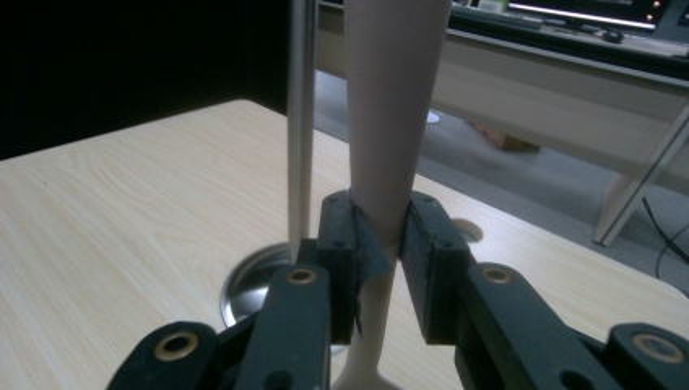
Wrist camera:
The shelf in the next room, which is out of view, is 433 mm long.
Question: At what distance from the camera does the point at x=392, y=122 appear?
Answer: 76 millimeters

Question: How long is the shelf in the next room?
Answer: 433 mm

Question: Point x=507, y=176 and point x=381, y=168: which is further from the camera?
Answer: point x=507, y=176

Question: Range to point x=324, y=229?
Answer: 83 millimeters

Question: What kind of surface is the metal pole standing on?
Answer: A light wood-grain tabletop

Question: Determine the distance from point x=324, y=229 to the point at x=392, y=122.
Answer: 29 millimeters

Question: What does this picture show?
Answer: A dark two-fingered gripper closes around a pale, upright object that narrows toward the bottom, with a metal pole on a round shiny base behind it and another desk in the background.

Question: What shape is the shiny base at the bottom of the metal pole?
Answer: Round

